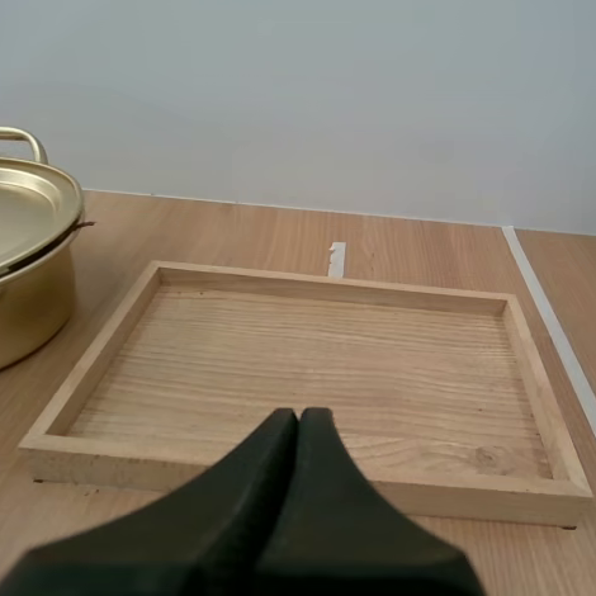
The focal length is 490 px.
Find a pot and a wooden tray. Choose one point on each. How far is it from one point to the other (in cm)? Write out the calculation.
Pot: at (5, 285), depth ≈ 25.2 cm
Wooden tray: at (330, 288), depth ≈ 34.6 cm
Difference across the image ≈ 16.3 cm
Depth difference = 34.6 − 25.2 = 9.4 cm
Straight-line distance = √(difference across the image² + depth difference²) = √(16.3² + 9.4²) = 18.8 cm
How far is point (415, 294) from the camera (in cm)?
34.5
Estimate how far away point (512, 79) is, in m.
0.410
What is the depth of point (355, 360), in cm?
30.5
